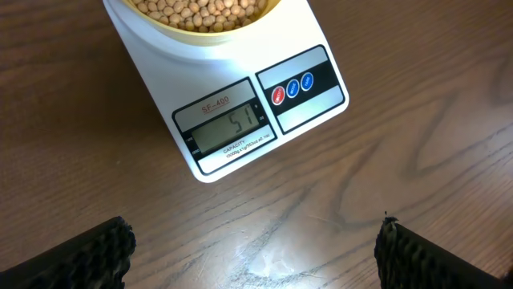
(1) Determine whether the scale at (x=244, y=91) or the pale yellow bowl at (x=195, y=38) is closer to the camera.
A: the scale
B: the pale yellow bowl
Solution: B: the pale yellow bowl
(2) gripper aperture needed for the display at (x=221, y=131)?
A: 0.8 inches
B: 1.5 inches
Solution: A: 0.8 inches
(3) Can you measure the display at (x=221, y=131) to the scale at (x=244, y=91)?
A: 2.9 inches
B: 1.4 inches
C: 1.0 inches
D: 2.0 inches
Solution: B: 1.4 inches
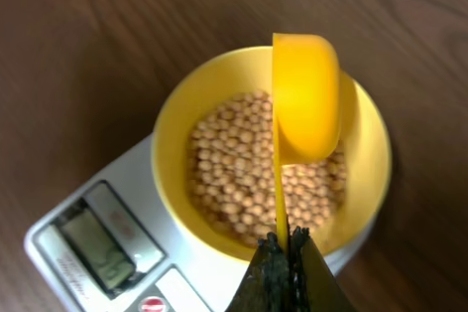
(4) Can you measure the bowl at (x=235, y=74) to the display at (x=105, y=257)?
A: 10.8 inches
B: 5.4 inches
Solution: B: 5.4 inches
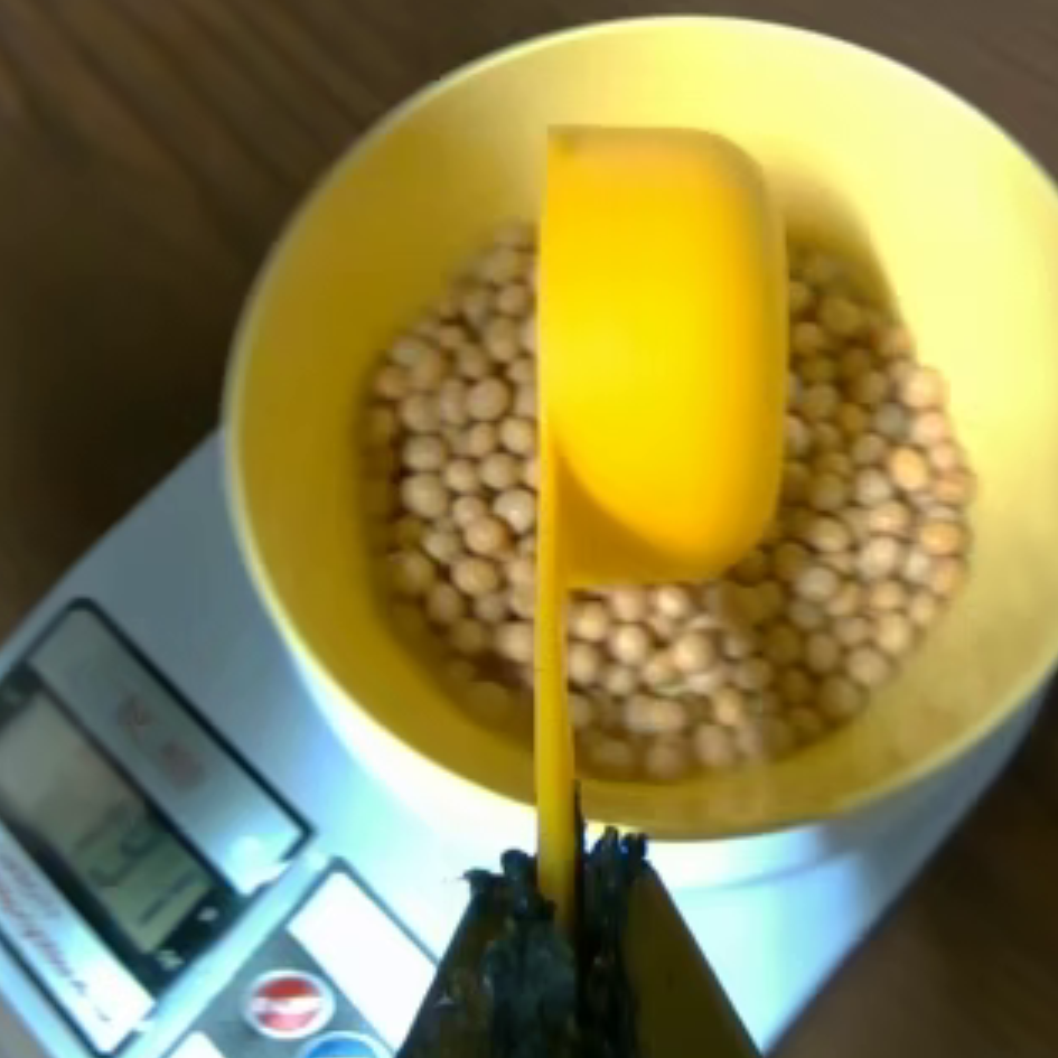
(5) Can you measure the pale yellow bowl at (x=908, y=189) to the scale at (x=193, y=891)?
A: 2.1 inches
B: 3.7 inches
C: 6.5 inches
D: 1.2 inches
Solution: C: 6.5 inches
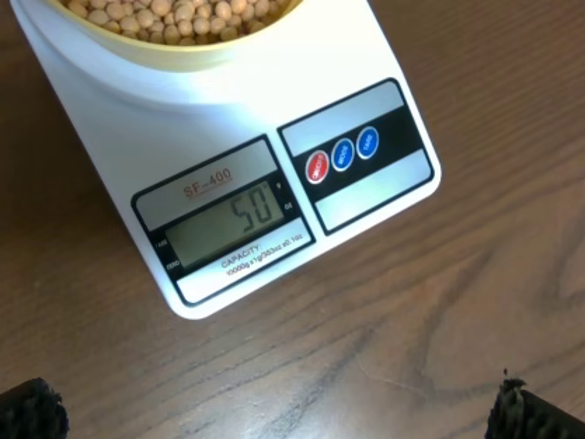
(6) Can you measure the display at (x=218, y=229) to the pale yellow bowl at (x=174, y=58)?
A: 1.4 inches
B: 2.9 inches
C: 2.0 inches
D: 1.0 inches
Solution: B: 2.9 inches
